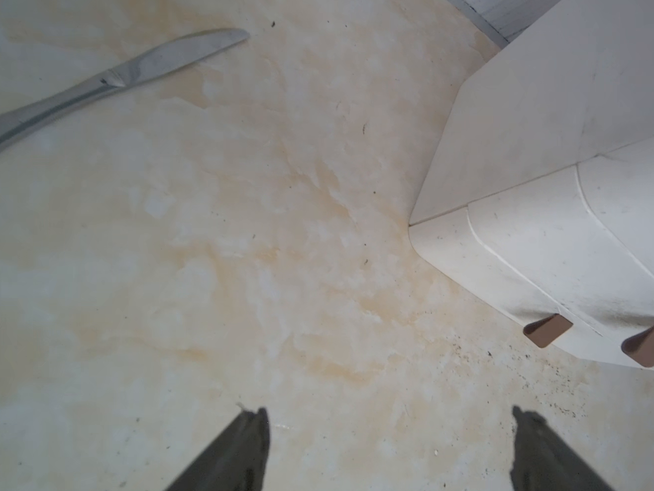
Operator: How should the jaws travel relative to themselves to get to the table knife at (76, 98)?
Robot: 17.7 cm to the left, 6.5 cm up and 14.5 cm forward.
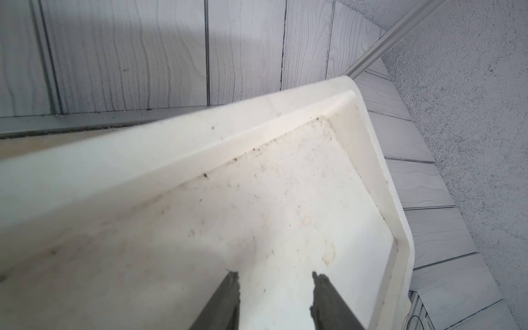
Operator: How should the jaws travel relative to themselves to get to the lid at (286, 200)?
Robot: 1.2 cm to the right, 1.3 cm up and 4.7 cm forward.
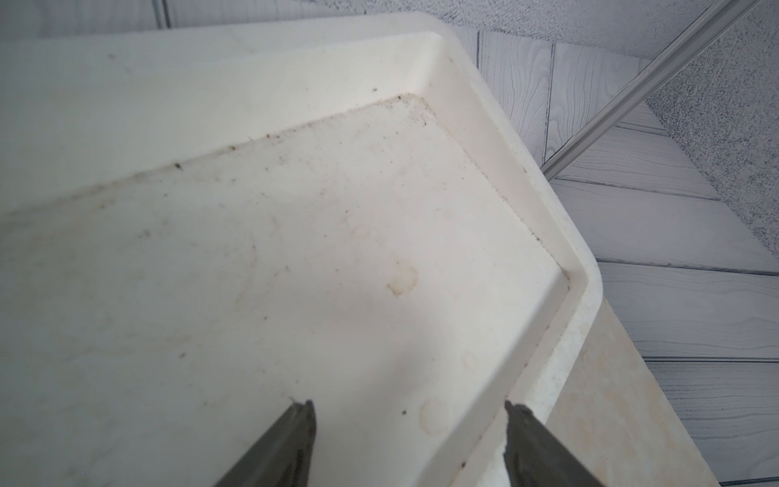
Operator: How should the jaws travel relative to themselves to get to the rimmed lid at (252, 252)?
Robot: 6.3 cm to the left, 3.6 cm up and 4.4 cm forward.
